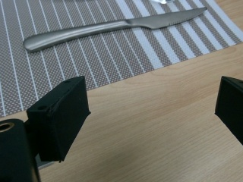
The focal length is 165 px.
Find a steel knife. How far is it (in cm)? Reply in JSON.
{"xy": [111, 26], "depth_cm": 18.9}
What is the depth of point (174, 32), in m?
0.210
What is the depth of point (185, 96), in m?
0.173
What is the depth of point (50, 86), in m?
0.152
